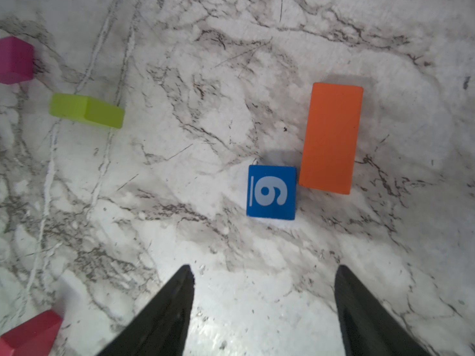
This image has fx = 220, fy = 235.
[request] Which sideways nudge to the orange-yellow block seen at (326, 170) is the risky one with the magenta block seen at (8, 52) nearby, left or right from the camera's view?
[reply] left
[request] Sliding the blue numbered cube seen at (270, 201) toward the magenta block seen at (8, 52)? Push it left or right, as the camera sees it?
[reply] left
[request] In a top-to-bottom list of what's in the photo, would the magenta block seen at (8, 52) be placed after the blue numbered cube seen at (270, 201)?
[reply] no
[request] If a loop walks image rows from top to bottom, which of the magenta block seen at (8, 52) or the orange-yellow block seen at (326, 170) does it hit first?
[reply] the magenta block
